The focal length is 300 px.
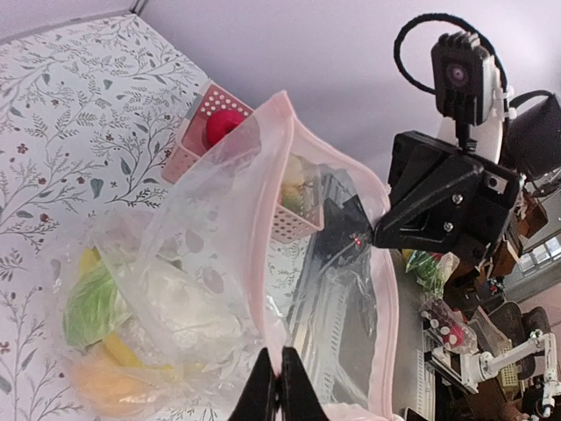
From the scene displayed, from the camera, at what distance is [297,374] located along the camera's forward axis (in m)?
0.07

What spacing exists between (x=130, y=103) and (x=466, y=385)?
1239 mm

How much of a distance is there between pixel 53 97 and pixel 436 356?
3.574 feet

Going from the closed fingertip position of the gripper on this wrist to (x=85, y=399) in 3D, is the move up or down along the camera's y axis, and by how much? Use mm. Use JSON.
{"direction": "down", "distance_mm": 150}

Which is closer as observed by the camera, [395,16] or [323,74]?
[395,16]

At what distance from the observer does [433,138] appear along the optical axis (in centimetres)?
20.1

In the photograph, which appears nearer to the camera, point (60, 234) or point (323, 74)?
point (60, 234)

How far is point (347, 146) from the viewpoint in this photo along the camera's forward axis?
781 millimetres

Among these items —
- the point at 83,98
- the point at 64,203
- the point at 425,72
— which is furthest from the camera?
the point at 425,72

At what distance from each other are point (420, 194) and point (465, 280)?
4328mm

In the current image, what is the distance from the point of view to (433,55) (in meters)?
0.15

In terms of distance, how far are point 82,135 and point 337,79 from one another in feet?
1.89

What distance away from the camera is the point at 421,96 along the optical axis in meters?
0.65

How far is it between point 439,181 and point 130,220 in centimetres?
36.4

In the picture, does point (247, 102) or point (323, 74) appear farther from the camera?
point (247, 102)

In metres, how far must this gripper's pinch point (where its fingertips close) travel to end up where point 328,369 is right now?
0.44

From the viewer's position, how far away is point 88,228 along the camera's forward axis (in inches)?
12.75

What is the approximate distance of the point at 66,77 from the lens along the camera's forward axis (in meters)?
0.39

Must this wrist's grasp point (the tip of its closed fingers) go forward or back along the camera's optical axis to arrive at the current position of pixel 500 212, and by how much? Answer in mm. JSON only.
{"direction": "forward", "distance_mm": 64}

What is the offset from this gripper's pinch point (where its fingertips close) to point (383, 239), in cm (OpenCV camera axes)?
(5.6, -3.4, 5.9)

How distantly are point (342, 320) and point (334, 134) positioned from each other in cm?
47.1

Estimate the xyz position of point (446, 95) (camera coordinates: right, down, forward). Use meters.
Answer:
(0.105, -0.069, 0.158)

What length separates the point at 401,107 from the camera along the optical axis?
0.68 m

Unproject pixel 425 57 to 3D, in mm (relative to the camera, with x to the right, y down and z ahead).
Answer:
(352, -355, 595)

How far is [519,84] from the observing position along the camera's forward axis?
55.4 centimetres

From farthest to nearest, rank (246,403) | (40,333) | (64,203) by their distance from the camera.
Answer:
1. (64,203)
2. (40,333)
3. (246,403)

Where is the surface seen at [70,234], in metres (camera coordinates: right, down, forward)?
(-0.253, 0.035, 0.304)
